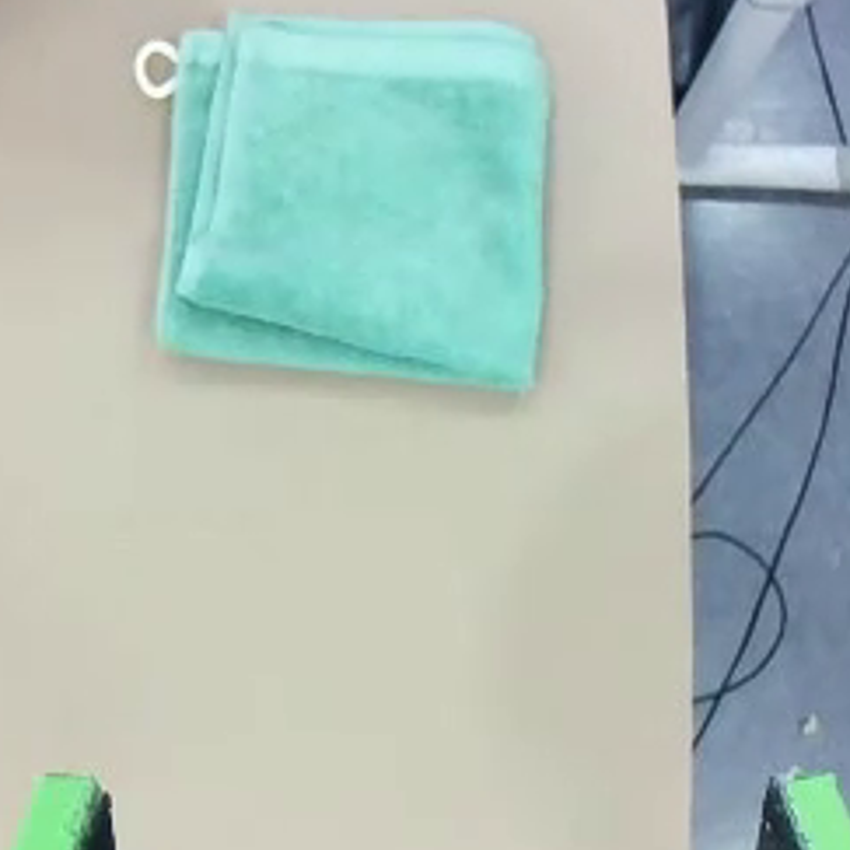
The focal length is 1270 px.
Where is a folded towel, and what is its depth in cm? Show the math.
Location: (358, 194)
Edge pixels: (167, 190), (545, 208)
Apparent span = √((545 - 167)² + (208 - 190)²) = 378 px
Physical span ≈ 18.4 cm
Distance from the camera = focal length × physical span / apparent span = 1270 × 18.4 / 378 = 61.8 cm
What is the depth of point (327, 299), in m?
0.57
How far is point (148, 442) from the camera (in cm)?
59.2
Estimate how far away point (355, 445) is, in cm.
59.4
